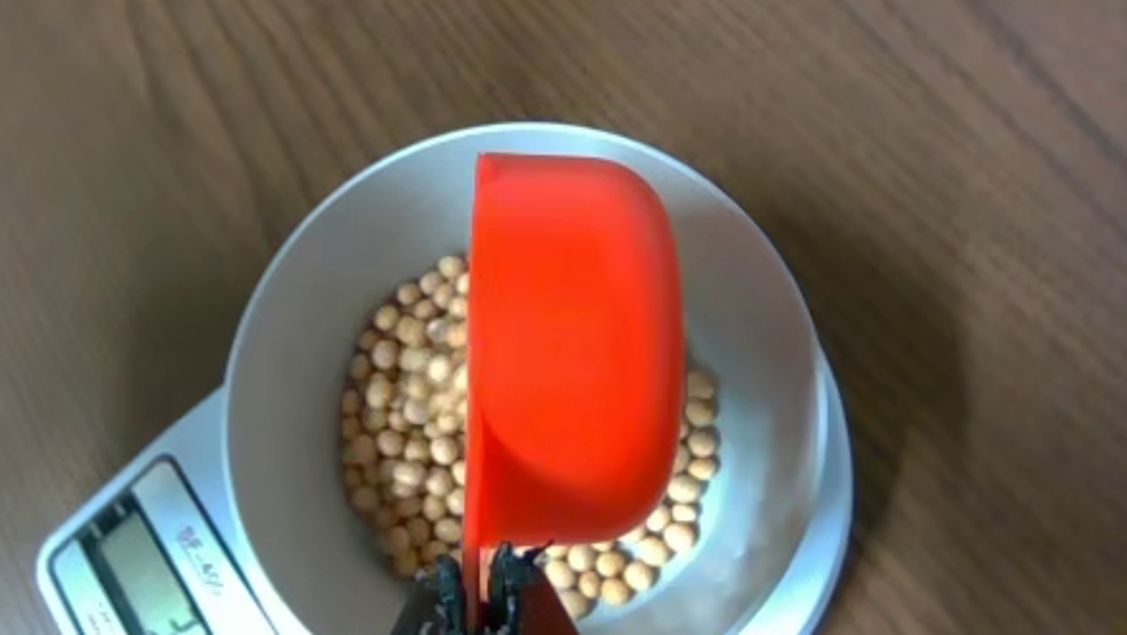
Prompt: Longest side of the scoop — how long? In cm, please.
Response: 5

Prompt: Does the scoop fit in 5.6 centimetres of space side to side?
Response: Yes.

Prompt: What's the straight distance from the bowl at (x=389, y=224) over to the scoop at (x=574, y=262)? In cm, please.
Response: 10

